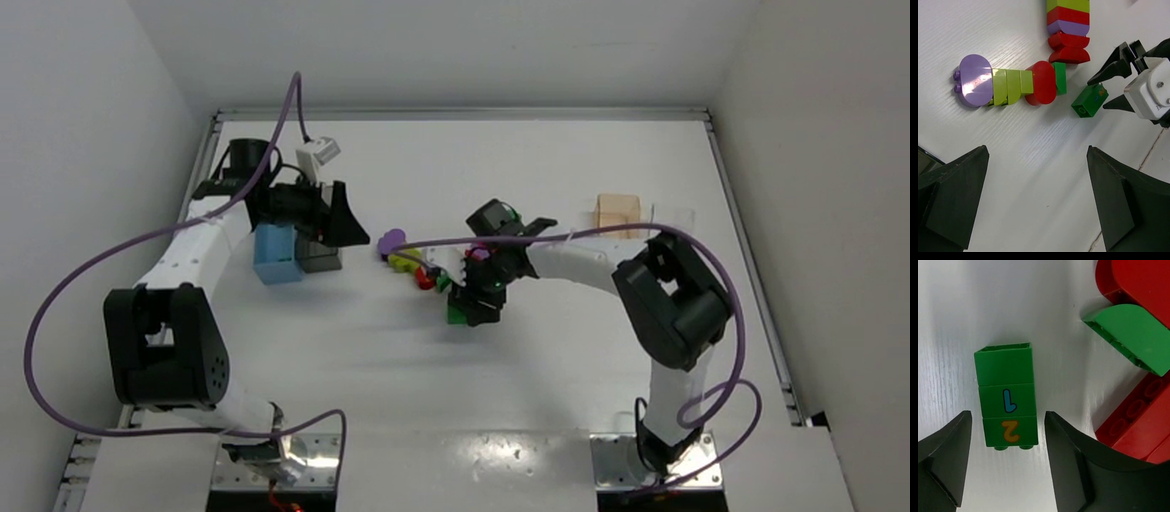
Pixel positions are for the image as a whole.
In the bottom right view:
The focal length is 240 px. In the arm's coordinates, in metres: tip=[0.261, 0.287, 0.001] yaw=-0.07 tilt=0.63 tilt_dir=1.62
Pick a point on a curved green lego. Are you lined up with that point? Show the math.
Curved green lego: pixel (1137, 337)
Where the gripper would land if lowered vertically: (1007, 416)
Gap right in the picture ≈ 0.068 m
Gap up in the picture ≈ 0.050 m
Picture right, in the arm's axes = (cos(yaw), sin(yaw)) = (cos(-0.07), sin(-0.07)) = (0.998, -0.070)
Picture up, in the arm's axes = (-sin(yaw), cos(yaw)) = (0.070, 0.998)
Move = gap right · picture right + gap up · picture up = 0.068 · (0.998, -0.070) + 0.050 · (0.070, 0.998) = (0.071, 0.045) m
Target = tip + move = (0.261, 0.287) + (0.071, 0.045) = (0.332, 0.332) m
Length of the move = √(0.071² + 0.045²) = 0.084 m
Lined up (within 0.02 m)? 0.084 ≥ 0.02, so no
